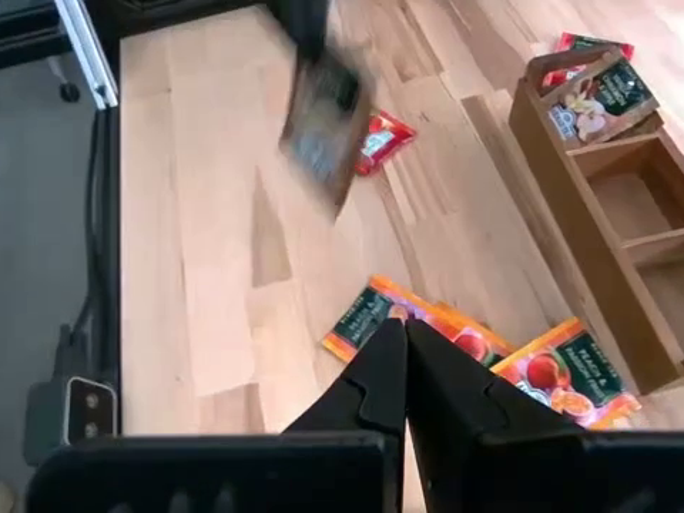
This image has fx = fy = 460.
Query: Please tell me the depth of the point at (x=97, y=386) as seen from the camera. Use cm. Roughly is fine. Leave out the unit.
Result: 30
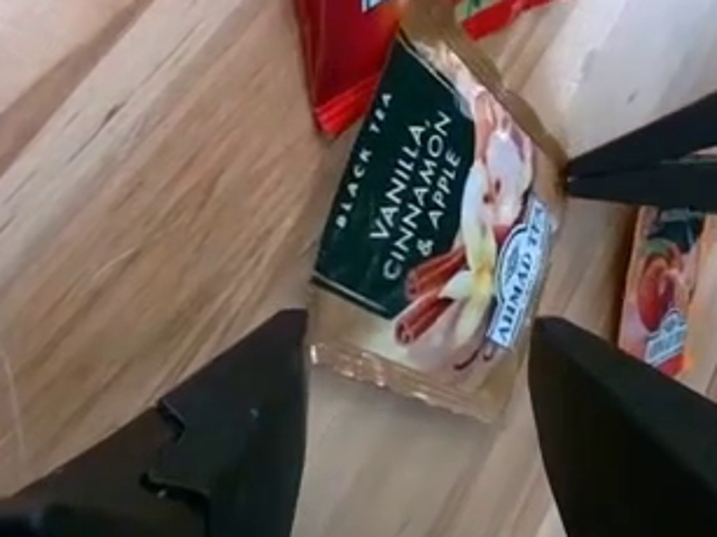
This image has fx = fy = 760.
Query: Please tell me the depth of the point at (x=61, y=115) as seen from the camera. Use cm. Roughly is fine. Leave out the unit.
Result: 9
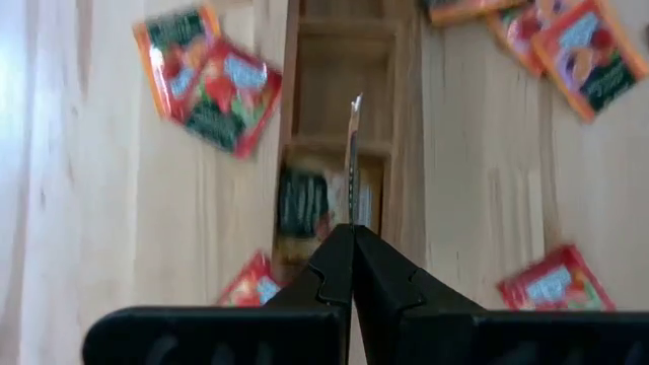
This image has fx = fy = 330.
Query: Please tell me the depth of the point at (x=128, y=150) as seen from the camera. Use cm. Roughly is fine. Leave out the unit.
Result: 26
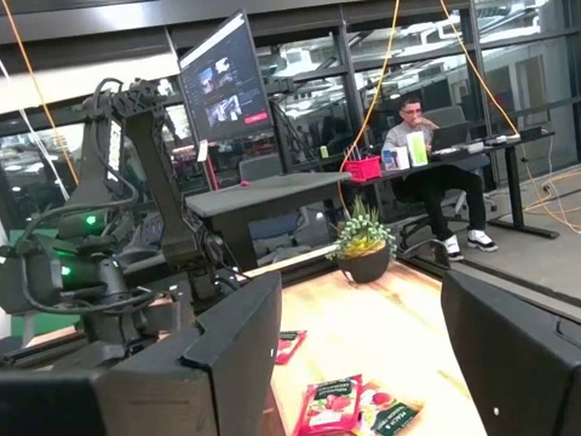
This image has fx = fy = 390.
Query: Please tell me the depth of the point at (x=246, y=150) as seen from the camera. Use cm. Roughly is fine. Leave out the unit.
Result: 357
